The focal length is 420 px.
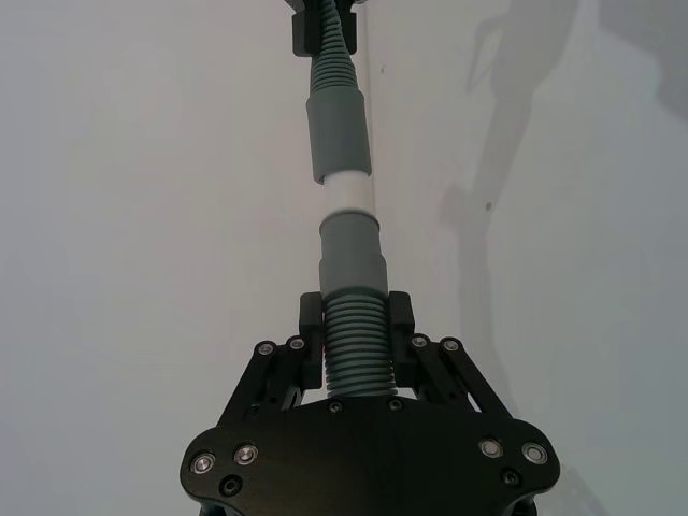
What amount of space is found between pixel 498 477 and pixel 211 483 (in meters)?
0.065

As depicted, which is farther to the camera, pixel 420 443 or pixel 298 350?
pixel 298 350

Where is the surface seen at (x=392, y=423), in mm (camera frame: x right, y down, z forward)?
(13, 42, 109)

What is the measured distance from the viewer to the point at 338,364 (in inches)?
5.88

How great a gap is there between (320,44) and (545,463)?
17.7 centimetres

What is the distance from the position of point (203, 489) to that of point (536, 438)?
0.270ft

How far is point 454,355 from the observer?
0.477 ft

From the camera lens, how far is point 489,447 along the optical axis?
0.105 m

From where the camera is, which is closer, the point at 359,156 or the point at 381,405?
the point at 381,405

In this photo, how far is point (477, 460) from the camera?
10.0cm

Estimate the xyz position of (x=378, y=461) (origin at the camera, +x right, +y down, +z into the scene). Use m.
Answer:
(0.008, 0.047, 0.098)

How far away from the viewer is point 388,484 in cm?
9.3

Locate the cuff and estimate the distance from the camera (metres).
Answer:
(339,133), 0.176 metres

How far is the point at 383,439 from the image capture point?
0.342 feet

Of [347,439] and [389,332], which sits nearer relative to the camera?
[347,439]

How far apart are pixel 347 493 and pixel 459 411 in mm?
39

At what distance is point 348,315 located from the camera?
0.154m

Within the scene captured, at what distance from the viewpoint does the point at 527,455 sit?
0.103m
